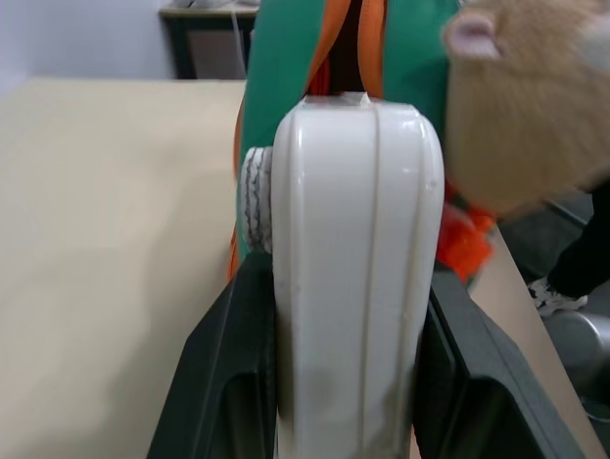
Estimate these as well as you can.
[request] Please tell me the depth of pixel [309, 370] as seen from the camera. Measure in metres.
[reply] ~0.064 m
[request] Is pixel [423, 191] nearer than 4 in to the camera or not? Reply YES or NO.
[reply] YES
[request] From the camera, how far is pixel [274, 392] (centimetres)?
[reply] ~6.4 cm
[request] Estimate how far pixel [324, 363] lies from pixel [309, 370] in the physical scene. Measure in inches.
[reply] ~0.1 in
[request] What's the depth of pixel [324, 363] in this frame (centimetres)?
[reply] ~6.4 cm
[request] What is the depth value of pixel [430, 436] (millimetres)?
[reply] ~62 mm
